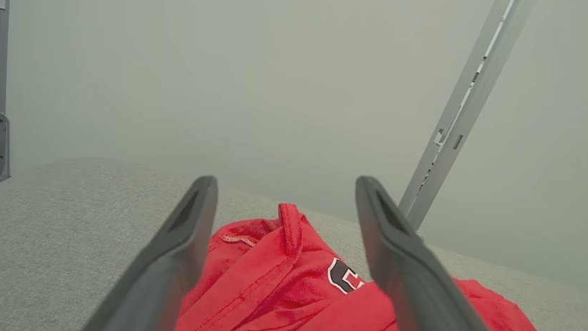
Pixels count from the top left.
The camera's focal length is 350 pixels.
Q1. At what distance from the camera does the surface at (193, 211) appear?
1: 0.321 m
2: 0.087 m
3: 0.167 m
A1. 2: 0.087 m

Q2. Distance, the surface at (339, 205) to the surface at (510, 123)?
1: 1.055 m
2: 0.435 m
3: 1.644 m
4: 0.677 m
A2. 2: 0.435 m

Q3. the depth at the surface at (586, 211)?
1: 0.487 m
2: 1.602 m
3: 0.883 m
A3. 3: 0.883 m

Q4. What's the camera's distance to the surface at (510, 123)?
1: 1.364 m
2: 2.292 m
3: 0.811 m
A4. 3: 0.811 m

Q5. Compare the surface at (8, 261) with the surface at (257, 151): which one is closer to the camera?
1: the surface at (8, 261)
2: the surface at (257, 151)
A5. 1: the surface at (8, 261)

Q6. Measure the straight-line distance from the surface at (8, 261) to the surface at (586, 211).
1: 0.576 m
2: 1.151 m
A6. 2: 1.151 m

